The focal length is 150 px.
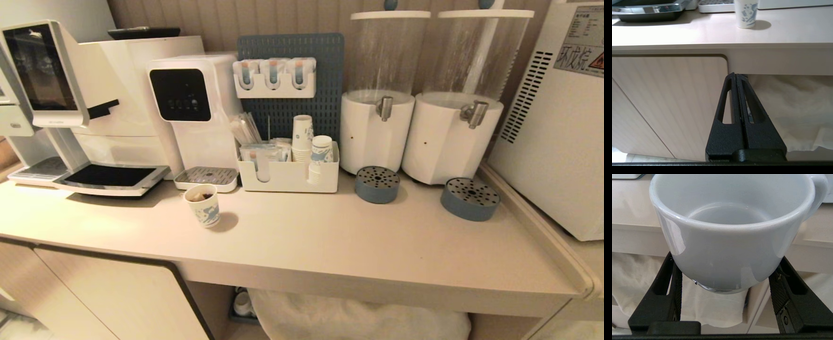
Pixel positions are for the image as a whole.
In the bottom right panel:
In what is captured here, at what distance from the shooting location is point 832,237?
305 mm

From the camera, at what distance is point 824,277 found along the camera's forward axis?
53.0cm

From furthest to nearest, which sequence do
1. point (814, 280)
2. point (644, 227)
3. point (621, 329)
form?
point (621, 329) > point (814, 280) > point (644, 227)

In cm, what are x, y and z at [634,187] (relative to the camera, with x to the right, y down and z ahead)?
(-27.5, -21.7, 45.0)

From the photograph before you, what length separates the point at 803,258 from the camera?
341mm

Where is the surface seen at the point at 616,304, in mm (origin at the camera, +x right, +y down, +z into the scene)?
(-516, 233, 694)

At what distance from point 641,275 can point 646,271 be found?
0.118 feet

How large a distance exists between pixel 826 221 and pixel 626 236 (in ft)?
1.478

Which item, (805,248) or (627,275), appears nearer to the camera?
(805,248)

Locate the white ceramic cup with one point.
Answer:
(730, 243)

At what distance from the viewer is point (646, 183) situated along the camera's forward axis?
46.7 centimetres

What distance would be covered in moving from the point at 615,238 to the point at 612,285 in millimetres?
452

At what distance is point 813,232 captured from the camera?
314 mm

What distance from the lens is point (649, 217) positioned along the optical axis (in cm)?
33.3

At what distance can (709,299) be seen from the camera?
2.111 feet

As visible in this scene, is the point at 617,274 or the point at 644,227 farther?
the point at 617,274

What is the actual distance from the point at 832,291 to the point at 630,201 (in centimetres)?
72.8

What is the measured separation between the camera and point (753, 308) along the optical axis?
573 mm
